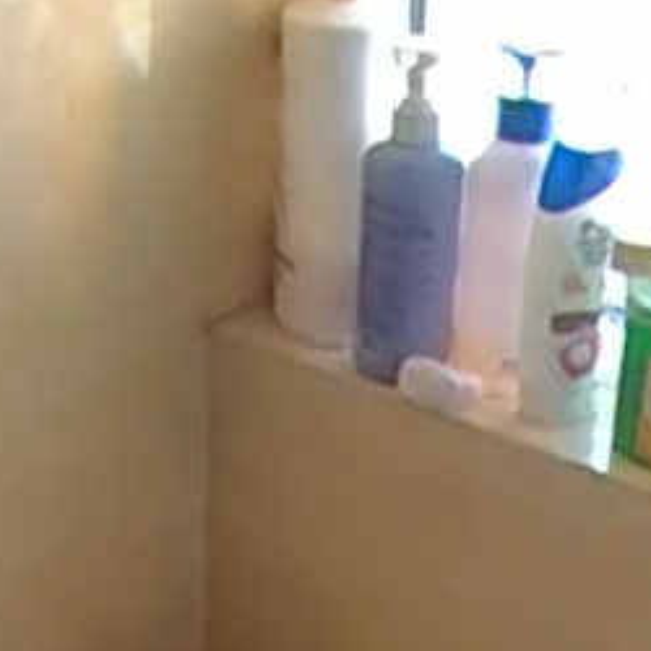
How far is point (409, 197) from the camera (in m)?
0.96
